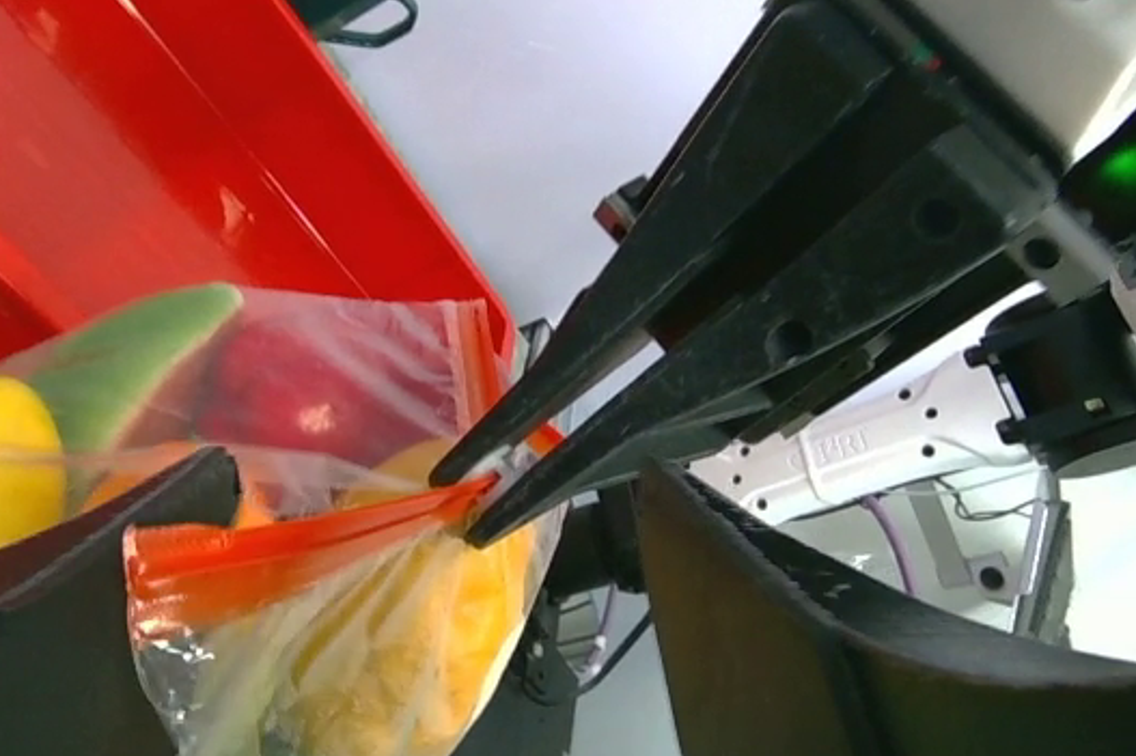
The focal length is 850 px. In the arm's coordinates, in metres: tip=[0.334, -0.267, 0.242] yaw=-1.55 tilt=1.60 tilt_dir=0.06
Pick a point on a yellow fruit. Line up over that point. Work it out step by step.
Yellow fruit: at (397, 666)
Spot straight below the gripper: (350, 508)
Gap right in the picture ≈ 0.034 m
Gap up in the picture ≈ -0.015 m
Picture right, in the arm's axes = (cos(yaw), sin(yaw)) = (cos(-1.55), sin(-1.55)) = (0.021, -1.000)
Picture up, in the arm's axes = (-sin(yaw), cos(yaw)) = (1.000, 0.021)
Move = gap right * picture right + gap up * picture up = 0.034 * (0.021, -1.000) + (-0.015) * (1.000, 0.021) = (-0.014, -0.034) m
Goal = tip + move = (0.334, -0.267) + (-0.014, -0.034) = (0.320, -0.301) m
Length of the move = sqrt((-0.014)^2 + (-0.034)^2) = 0.037 m
Lined up before moving (within 0.02 m)? 0.037 >= 0.02, so no
